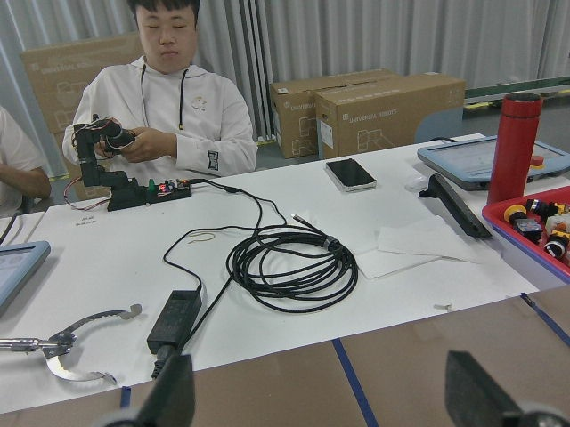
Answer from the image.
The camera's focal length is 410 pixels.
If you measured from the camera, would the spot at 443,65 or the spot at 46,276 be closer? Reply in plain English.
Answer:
The nearer to the camera, of the spot at 443,65 and the spot at 46,276, is the spot at 46,276.
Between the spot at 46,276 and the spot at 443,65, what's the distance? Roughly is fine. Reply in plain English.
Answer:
The 3D distance between the spot at 46,276 and the spot at 443,65 comes to 3.42 metres.
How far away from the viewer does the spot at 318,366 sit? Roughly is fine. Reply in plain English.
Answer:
The z-distance from the camera to the spot at 318,366 is 0.45 metres.
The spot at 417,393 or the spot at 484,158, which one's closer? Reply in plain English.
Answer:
The nearer to the camera, of the spot at 484,158 and the spot at 417,393, is the spot at 417,393.
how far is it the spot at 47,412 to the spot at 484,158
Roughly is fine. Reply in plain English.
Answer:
The spot at 47,412 and the spot at 484,158 sit about 0.93 metres from each other.
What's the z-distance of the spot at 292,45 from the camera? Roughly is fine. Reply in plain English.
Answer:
In this image, the depth of the spot at 292,45 is roughly 3.08 metres.
